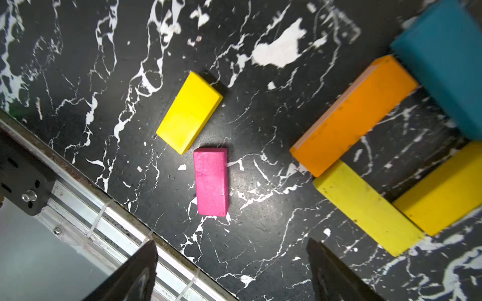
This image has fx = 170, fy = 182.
Operator: Camera view: the magenta block located at (209, 157) left or right of the gripper?
Robot: Left
Operator: The orange block located at (385, 84) is the target. How far do I shift sideways and vertically to align?
Robot: Right by 10.4 centimeters / up by 7.5 centimeters
Operator: Could you estimate how far the yellow block located at (198, 99) is from the fingertips of the gripper?
Robot: ~10.5 centimeters
Operator: Advance the TCP 2.9 centimeters along its approach direction: would it remain short of the orange block located at (385, 84)? (Y/N)
Robot: Y
